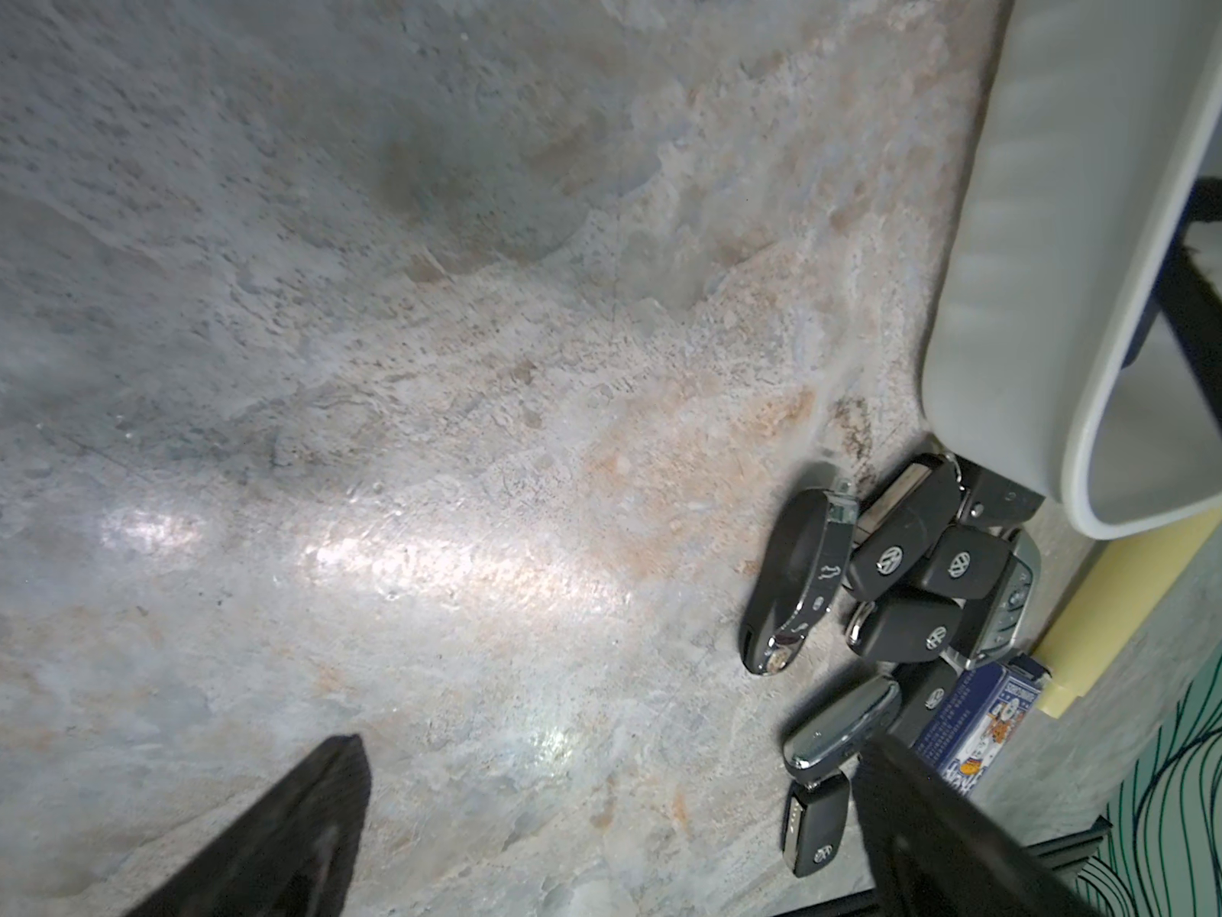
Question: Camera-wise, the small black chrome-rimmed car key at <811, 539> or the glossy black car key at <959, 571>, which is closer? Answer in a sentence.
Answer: That would be the small black chrome-rimmed car key.

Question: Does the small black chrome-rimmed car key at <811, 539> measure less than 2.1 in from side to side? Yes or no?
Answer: Yes

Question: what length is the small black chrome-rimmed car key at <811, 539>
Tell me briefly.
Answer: About 3.0 in.

